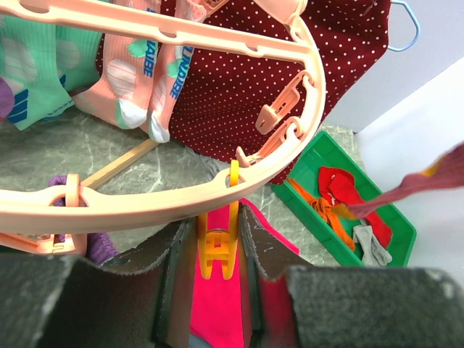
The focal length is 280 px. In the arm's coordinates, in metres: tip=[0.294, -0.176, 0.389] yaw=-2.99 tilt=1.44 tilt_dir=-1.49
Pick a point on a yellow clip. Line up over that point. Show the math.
Yellow clip: pixel (218, 250)
Spot straight below the gripper: (219, 209)
Error right in the image ≈ 0.001 m
Error up in the image ≈ -0.021 m
Image right, in the arm's axes = (cos(yaw), sin(yaw)) = (cos(-2.99), sin(-2.99)) = (-0.989, -0.151)
Image up, in the arm's axes = (-sin(yaw), cos(yaw)) = (0.151, -0.989)
Move = error right × image right + error up × image up = 0.001 × (-0.989, -0.151) + (-0.021) × (0.151, -0.989) = (-0.004, 0.021) m
Goal = tip + move = (0.294, -0.176) + (-0.004, 0.021) = (0.290, -0.155) m
Length of the move = √((-0.004)² + 0.021²) = 0.021 m
Lined up before moving (within 0.02 m)? 0.021 ≥ 0.02, so no
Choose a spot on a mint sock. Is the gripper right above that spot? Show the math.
Mint sock: pixel (32, 72)
Spot straight below the gripper: (219, 209)
Error right in the image ≈ -0.176 m
Error up in the image ≈ 0.231 m
Image right, in the arm's axes = (cos(yaw), sin(yaw)) = (cos(-2.99), sin(-2.99)) = (-0.989, -0.151)
Image up, in the arm's axes = (-sin(yaw), cos(yaw)) = (0.151, -0.989)
Move = error right × image right + error up × image up = -0.176 × (-0.989, -0.151) + 0.231 × (0.151, -0.989) = (0.209, -0.202) m
Goal = tip + move = (0.294, -0.176) + (0.209, -0.202) = (0.503, -0.378) m
Length of the move = √(0.209² + (-0.202)²) = 0.291 m
Lined up (within 0.02 m)? 0.291 ≥ 0.02, so no
